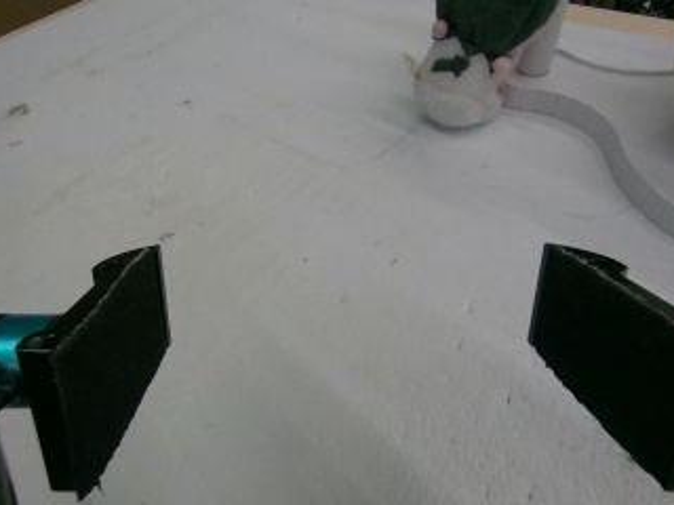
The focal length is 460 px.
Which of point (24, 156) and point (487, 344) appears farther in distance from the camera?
point (24, 156)

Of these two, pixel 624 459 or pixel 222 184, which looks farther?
pixel 222 184

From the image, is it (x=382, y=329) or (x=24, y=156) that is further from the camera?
(x=24, y=156)

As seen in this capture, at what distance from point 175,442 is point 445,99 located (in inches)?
8.97

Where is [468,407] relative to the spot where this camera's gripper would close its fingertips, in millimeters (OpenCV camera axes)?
(49, 51, 61)

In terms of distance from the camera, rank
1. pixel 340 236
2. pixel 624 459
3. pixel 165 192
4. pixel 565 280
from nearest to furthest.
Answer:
pixel 565 280 → pixel 624 459 → pixel 340 236 → pixel 165 192

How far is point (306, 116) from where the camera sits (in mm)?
317

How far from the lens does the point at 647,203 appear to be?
23.3 cm

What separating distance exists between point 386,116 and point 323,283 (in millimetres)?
145

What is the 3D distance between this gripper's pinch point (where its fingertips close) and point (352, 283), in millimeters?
107

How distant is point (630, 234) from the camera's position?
22.9 centimetres

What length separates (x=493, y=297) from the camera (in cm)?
20.9

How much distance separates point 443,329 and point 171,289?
131 millimetres

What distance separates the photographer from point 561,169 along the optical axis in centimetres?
26.2

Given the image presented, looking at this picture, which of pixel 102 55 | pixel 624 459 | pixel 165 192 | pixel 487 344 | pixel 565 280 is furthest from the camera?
pixel 102 55

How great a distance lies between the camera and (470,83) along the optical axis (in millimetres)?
266

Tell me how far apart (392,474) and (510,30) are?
0.224m

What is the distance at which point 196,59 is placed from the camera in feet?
1.288

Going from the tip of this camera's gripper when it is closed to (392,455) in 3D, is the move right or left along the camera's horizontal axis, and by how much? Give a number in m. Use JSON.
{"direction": "right", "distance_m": 0.020}

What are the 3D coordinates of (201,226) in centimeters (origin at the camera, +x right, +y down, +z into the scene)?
(-7.6, -1.5, 25.1)

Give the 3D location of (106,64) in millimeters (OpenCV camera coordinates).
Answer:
(-214, -175, 407)

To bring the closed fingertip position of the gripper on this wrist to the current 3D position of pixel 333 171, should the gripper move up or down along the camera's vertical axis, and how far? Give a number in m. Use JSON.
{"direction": "up", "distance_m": 0.055}

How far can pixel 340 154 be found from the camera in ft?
0.940

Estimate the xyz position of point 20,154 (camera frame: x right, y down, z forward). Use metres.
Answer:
(-0.236, -0.073, 0.322)

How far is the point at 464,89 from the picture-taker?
0.267 metres

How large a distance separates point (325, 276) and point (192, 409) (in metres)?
0.085

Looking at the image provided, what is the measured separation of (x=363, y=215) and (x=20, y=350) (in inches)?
7.88
